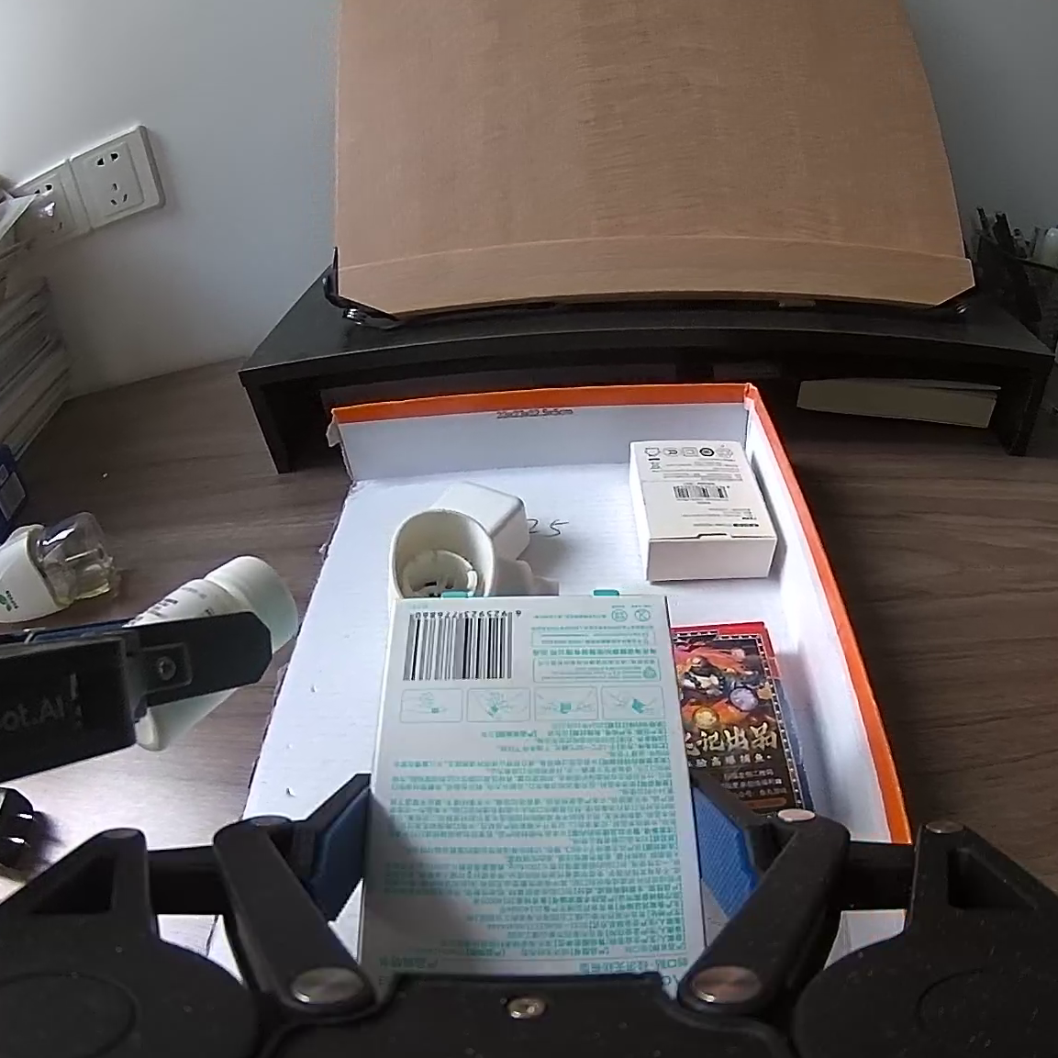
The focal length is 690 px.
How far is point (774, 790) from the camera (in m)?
0.212
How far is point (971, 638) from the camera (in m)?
0.268
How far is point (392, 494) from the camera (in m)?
0.375
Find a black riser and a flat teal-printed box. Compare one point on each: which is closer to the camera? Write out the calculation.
Black riser: pixel (651, 346), depth ≈ 33.4 cm
Flat teal-printed box: pixel (536, 769), depth ≈ 13.1 cm
Compare the depths: 13.1 < 33.4
Closer: flat teal-printed box
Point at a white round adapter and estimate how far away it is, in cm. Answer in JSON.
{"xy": [445, 554], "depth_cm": 26.4}
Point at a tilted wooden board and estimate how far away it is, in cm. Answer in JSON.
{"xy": [641, 136], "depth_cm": 32.4}
